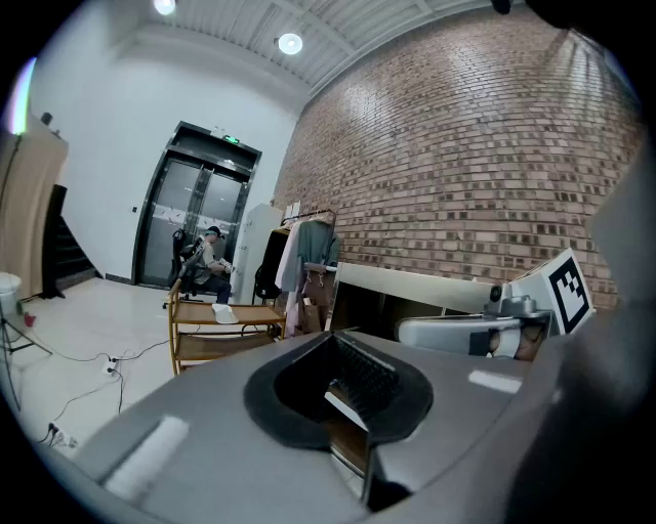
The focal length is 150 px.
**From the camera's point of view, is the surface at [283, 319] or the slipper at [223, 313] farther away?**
The surface at [283, 319].

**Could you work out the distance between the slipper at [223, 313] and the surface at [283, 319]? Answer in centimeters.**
36.9 cm.

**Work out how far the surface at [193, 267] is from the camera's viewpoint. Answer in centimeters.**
164.4 cm.

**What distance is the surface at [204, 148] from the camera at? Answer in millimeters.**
2221 mm.

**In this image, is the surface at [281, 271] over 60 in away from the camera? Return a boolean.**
False

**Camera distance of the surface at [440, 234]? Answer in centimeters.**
78.7 cm.

